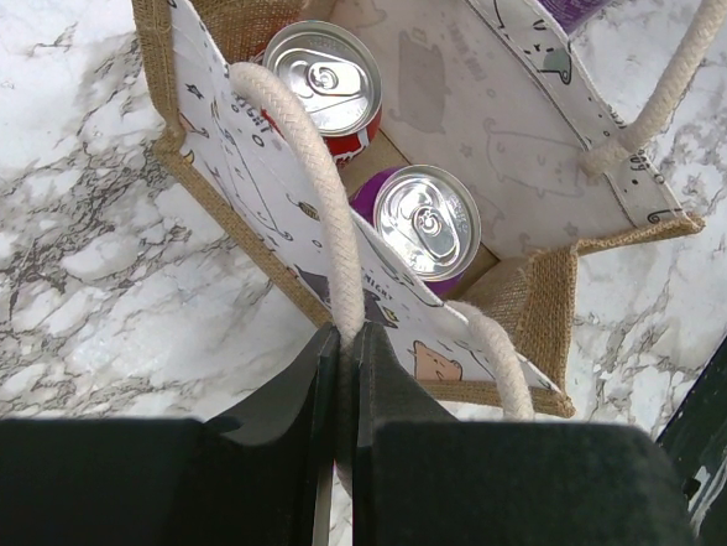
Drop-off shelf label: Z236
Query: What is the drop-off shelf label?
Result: The drop-off shelf label is Z236.
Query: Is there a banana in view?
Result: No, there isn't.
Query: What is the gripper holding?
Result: The gripper is holding a cream rope handle of the bag.
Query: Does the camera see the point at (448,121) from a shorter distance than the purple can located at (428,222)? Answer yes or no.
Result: no
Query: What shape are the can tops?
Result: The can tops are round.
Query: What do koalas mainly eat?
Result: Eucalyptus leaves
